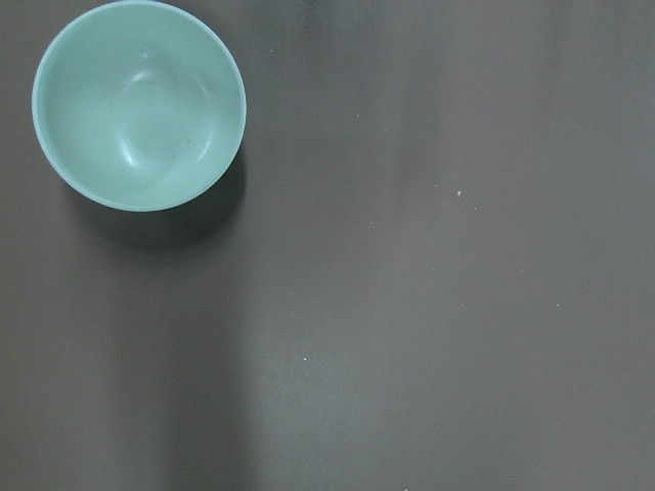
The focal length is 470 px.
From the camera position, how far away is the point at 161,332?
0.363 meters

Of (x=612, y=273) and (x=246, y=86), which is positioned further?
(x=612, y=273)

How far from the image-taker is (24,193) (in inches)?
13.91

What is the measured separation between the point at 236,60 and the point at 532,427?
1.230 feet

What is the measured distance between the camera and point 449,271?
1.240 feet

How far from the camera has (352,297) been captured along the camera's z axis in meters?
0.373

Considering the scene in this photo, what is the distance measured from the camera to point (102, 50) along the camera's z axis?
32.2 centimetres

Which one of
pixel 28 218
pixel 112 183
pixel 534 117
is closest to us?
pixel 112 183

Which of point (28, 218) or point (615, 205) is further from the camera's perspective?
point (615, 205)

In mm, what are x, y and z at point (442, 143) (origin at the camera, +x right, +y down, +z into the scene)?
(90, -79, 375)

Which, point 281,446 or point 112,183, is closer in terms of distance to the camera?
point 112,183

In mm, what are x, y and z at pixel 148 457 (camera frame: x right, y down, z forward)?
(-139, 165, 365)

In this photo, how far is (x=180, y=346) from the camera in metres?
0.364

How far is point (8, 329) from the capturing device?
13.97 inches

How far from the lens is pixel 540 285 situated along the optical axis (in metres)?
0.383

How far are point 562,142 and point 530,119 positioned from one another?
3.2 cm

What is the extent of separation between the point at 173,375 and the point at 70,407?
8.1cm

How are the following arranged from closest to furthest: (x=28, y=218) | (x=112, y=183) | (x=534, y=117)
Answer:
1. (x=112, y=183)
2. (x=28, y=218)
3. (x=534, y=117)

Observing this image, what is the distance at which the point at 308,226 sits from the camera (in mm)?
369

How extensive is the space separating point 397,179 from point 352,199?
0.129 feet

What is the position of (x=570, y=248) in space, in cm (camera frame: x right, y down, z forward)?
(19.6, 0.3, 38.4)

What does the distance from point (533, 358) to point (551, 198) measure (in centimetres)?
13.0

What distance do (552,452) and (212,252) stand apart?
0.320m
